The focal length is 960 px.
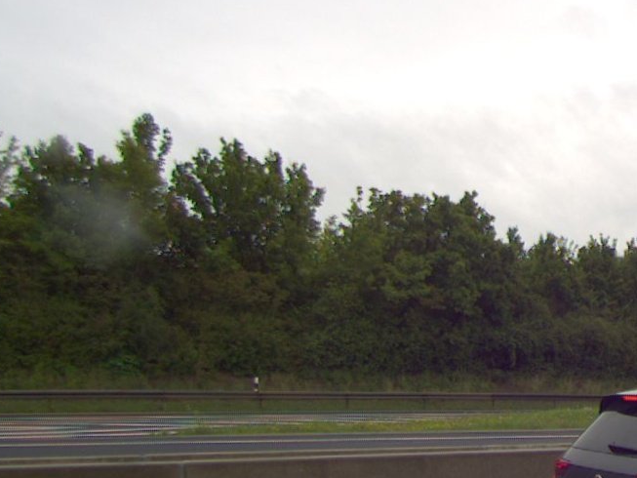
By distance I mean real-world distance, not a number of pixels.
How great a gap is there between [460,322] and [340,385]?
35.7 feet

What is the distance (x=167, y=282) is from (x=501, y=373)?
18.1 m

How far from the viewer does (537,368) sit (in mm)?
54502

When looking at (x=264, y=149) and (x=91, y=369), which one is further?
(x=264, y=149)

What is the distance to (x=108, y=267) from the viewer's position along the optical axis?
45.2 metres

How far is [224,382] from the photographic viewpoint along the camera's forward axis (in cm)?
4475

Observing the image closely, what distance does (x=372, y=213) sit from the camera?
5608cm

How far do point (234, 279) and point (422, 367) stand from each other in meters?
10.9

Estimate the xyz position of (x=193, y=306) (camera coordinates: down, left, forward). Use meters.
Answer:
(3.03, 5.40, 46.50)

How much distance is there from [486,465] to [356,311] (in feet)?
151

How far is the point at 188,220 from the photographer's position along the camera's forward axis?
48872mm

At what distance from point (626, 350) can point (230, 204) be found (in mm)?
25331

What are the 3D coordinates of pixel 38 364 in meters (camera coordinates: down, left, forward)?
(5.02, 10.91, 42.69)

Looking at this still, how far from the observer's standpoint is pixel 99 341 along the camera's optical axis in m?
43.5

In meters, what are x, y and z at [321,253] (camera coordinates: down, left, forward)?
(0.72, -0.30, 52.34)

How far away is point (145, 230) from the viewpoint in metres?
46.1

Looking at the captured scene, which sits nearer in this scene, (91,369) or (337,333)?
(91,369)

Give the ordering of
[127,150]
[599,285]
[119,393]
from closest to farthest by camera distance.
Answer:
[119,393] < [127,150] < [599,285]

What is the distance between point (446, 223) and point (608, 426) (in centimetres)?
5416

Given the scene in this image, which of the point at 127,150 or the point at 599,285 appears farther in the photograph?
the point at 599,285

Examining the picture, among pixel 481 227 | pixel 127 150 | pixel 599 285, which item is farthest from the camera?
pixel 599 285

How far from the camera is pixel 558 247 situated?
59798 mm

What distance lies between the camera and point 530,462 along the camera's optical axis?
14.4 ft
